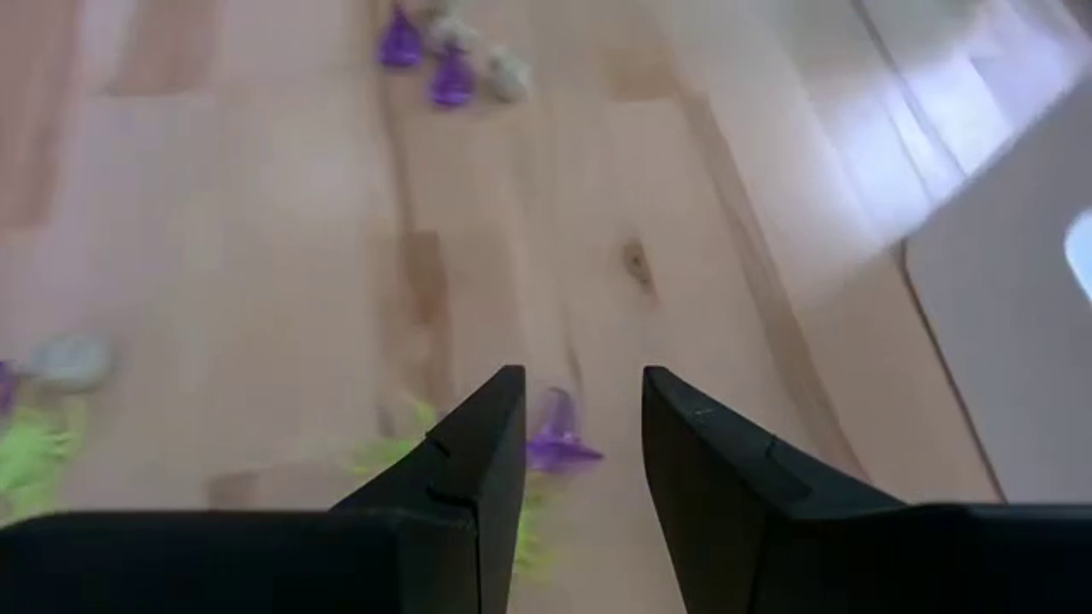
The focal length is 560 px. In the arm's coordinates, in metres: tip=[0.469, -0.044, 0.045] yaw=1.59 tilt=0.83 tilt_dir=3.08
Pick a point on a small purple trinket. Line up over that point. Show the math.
Small purple trinket: at (558, 451)
Where the gripper would land: (568, 451)
Error right in the picture ≈ -0.002 m
Error up in the picture ≈ 0.000 m
Picture right, in the arm's axes = (cos(yaw), sin(yaw)) = (cos(1.59), sin(1.59)) = (-0.019, 1.000)
Picture up, in the arm's axes = (-sin(yaw), cos(yaw)) = (-1.000, -0.019)
Move = error right * picture right + error up * picture up = -0.002 * (-0.019, 1.000) + 0.000 * (-1.000, -0.019) = (0.000, -0.002) m
Goal = tip + move = (0.469, -0.044) + (0.000, -0.002) = (0.469, -0.046) m
Distance to move = sqrt(0.000^2 + (-0.002)^2) = 0.002 m
Lined up to begin with (within 0.02 m)? 0.002 < 0.02, so yes
